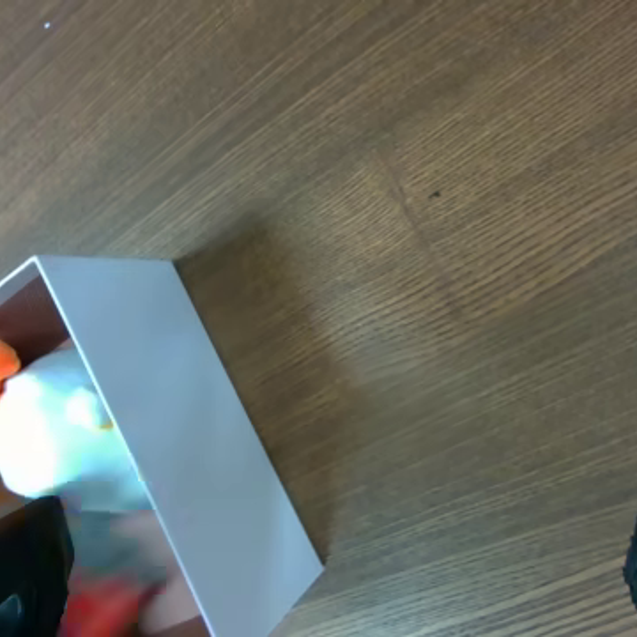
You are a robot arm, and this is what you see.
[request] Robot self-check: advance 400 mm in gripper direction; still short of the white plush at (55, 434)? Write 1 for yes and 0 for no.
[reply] 0
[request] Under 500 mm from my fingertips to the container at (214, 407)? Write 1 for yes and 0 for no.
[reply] 1
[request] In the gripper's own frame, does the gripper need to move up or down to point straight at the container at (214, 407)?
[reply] down
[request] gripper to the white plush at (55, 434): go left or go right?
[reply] left
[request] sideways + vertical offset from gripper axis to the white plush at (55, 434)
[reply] left: 149 mm and down: 96 mm
